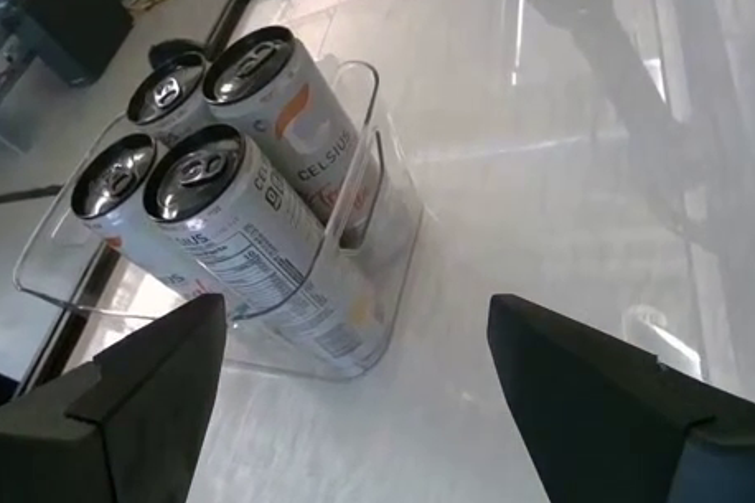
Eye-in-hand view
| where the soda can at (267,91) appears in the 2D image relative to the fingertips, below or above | above |
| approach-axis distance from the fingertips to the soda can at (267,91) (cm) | 15.3 |
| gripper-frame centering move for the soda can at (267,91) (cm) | left 3.3 and up 3.0 |
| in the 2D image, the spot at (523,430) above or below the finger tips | below |
